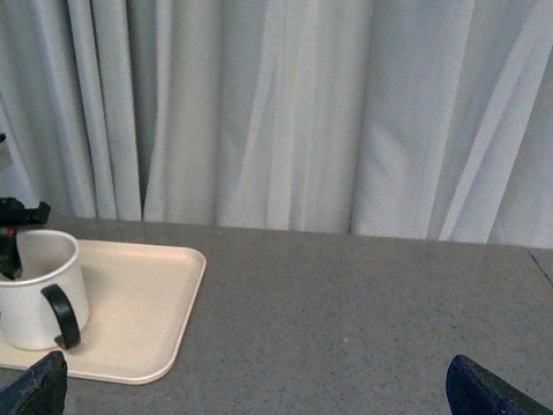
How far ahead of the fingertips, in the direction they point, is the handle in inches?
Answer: 9.6 in
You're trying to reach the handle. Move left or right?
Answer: Left
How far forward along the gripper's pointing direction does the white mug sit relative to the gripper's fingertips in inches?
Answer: 9.9 in
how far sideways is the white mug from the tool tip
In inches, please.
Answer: 6.5 in left
